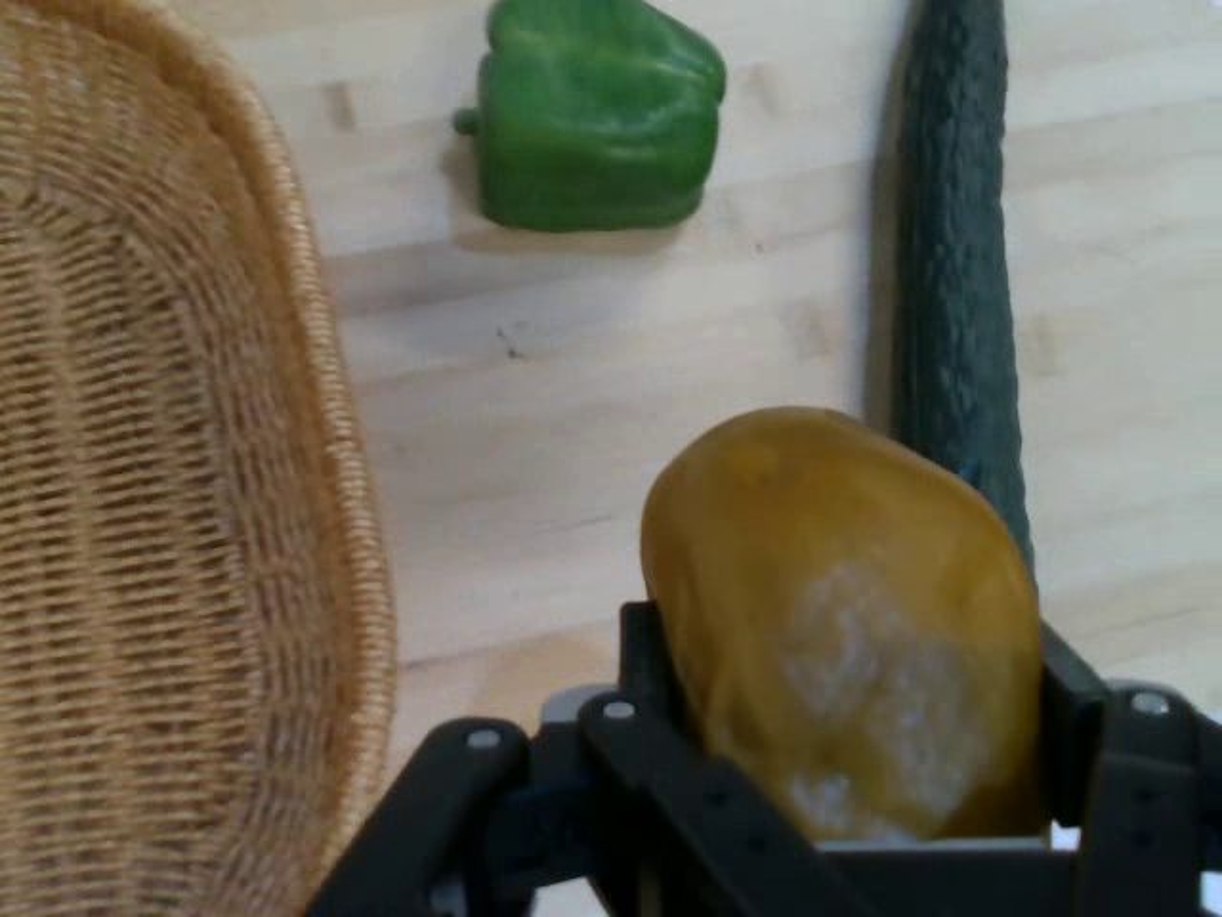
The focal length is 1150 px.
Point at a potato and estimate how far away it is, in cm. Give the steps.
Pixel: (842, 623)
Edges: (663, 631), (1038, 616)
Size in pixels = sqrt((1038 - 663)^2 + (631 - 616)^2) = 375 px
Actual size ≈ 5.0 cm
Distance from the camera = focal length * actual size / size in pixels = 1150 * 5.0 / 375 = 15.3 cm
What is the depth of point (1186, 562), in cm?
38.1
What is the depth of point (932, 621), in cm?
14.7
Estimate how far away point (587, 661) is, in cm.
36.1
